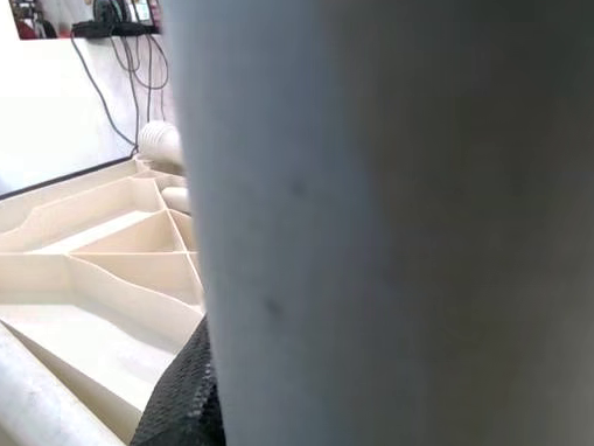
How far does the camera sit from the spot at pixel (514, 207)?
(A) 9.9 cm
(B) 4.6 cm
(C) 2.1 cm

B

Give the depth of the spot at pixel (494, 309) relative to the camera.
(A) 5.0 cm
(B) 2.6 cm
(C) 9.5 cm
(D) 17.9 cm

A

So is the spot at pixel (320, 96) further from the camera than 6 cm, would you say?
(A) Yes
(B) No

B

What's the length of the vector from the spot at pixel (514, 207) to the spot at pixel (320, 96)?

2.2 cm.

